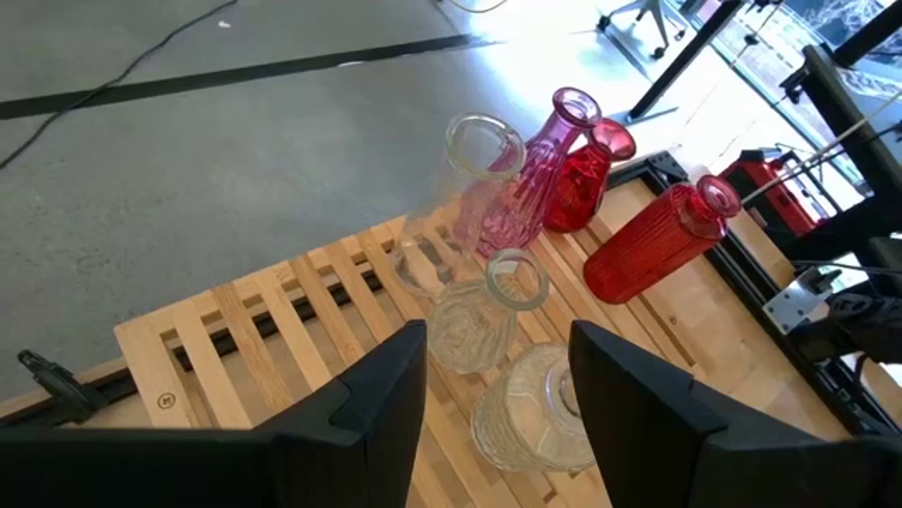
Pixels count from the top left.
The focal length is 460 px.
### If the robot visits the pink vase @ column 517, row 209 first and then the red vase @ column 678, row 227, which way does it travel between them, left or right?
Right.

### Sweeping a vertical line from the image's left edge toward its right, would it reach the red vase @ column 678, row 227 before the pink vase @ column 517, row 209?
No.

